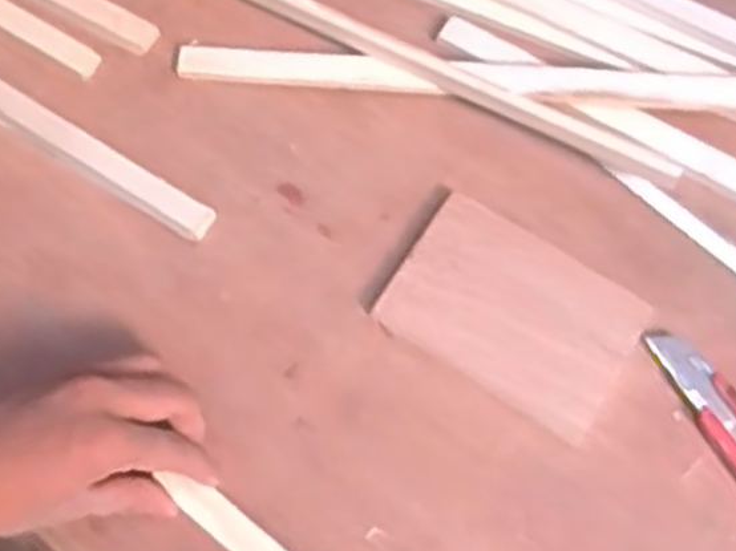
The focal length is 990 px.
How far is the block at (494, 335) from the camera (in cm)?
55.0
